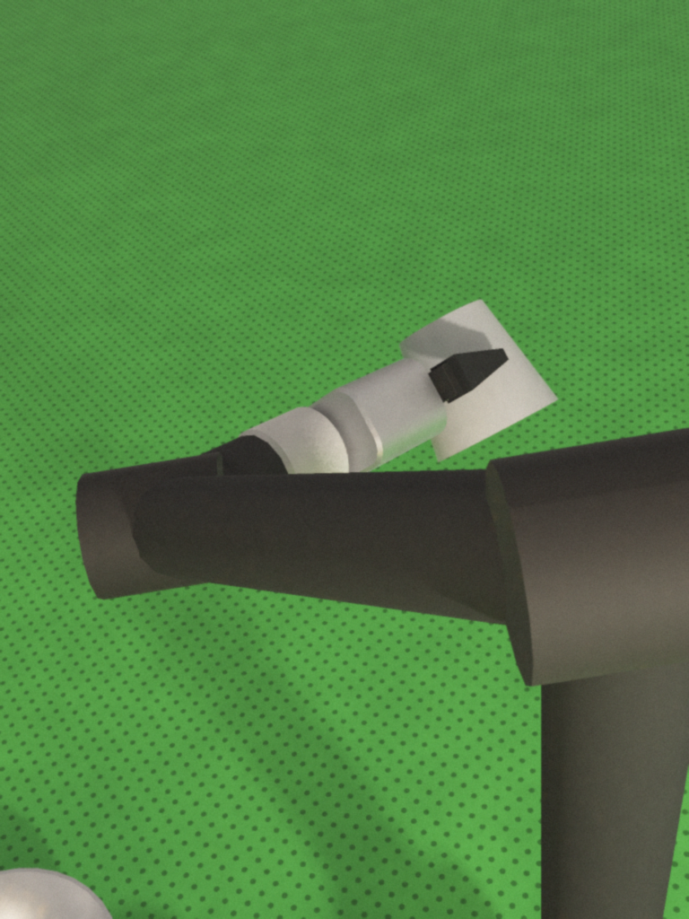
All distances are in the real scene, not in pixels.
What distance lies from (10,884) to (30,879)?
16 millimetres

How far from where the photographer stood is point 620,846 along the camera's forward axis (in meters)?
0.42

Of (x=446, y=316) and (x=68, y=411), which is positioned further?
(x=68, y=411)

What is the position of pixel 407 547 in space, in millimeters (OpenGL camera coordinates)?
(21, -29, -395)

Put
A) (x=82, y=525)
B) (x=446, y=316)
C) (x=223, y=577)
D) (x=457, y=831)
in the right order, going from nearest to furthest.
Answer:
1. (x=223, y=577)
2. (x=82, y=525)
3. (x=446, y=316)
4. (x=457, y=831)

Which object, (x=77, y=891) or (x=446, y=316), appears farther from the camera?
(x=77, y=891)

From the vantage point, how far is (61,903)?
901 millimetres

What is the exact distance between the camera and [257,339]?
1493mm

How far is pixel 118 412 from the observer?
4.643ft

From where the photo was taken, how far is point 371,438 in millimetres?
656

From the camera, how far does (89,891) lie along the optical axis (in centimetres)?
87.9

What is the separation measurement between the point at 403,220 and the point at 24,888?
1.06m

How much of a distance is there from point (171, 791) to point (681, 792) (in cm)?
66.8

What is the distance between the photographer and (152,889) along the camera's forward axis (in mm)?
941

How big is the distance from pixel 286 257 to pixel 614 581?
1.36 m

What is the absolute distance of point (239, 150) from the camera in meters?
1.89

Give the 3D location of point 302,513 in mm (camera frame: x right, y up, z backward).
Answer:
(-16, -21, -456)
